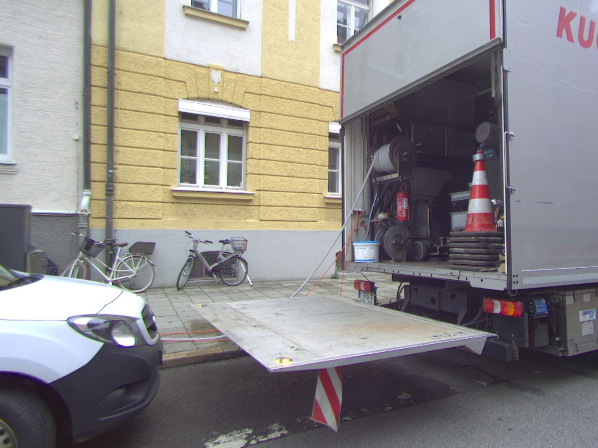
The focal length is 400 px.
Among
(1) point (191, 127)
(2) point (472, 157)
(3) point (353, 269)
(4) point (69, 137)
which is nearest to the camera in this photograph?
(2) point (472, 157)

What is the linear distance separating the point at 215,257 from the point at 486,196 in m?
6.60

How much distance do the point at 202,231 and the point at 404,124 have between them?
5.38 m

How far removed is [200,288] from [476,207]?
244 inches

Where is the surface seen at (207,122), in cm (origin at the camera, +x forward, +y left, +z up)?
(923, 204, 220)

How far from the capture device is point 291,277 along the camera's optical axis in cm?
969

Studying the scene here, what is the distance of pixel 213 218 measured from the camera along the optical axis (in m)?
9.05

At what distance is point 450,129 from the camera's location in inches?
232

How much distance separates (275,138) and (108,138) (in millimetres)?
3497

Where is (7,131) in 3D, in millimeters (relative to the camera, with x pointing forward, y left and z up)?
(7651, 5200, 1603)

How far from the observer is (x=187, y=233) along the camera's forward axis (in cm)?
877

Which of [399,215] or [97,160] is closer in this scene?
[399,215]

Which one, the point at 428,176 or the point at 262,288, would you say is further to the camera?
the point at 262,288

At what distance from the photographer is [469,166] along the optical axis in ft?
11.5

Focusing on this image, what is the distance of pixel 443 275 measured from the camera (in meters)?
3.61

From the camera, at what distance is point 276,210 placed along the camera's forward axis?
380 inches

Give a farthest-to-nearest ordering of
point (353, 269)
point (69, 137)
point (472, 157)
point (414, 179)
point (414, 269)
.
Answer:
point (69, 137), point (414, 179), point (353, 269), point (414, 269), point (472, 157)

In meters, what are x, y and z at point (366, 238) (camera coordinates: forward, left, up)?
(4.86, -0.84, -0.18)

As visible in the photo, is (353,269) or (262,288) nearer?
(353,269)

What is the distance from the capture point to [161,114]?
341 inches

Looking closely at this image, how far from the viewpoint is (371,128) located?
5451mm

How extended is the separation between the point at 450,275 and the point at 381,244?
142 cm

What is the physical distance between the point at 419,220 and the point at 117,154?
6.17 meters
